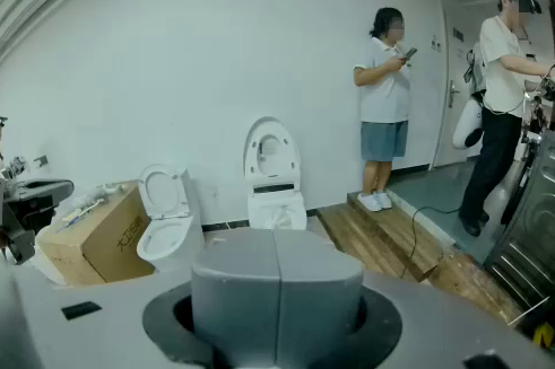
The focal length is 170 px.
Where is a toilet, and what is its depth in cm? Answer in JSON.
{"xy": [270, 160], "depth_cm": 132.2}
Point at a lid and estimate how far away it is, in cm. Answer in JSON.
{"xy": [159, 182], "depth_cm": 112.4}
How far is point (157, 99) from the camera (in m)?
1.094
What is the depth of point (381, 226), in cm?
123.9
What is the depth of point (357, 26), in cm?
106.5
